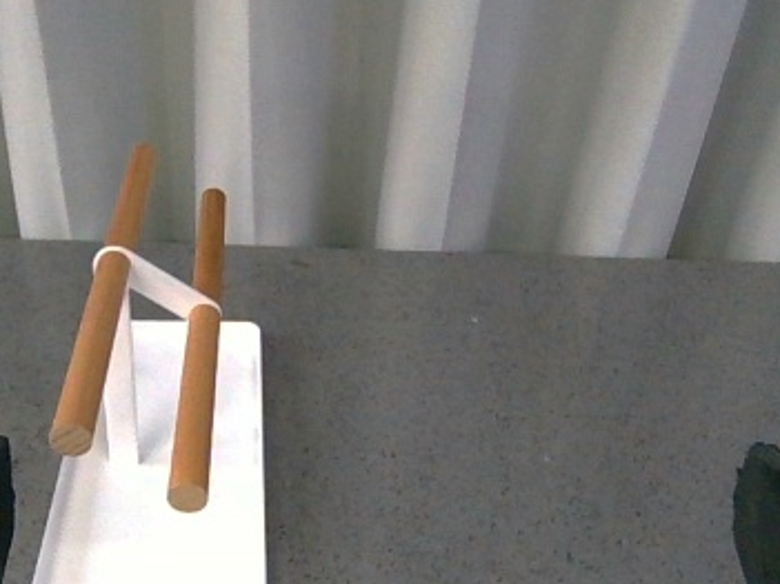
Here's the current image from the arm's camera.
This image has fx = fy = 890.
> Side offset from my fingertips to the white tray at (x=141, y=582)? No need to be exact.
The off-center distance of the white tray from the gripper centerline is 3 inches to the left.
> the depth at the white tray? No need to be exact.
The camera sees the white tray at a depth of 16 inches.
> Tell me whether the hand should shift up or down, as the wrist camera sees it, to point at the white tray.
To point right at the white tray, the image-frame shift for the gripper is down.
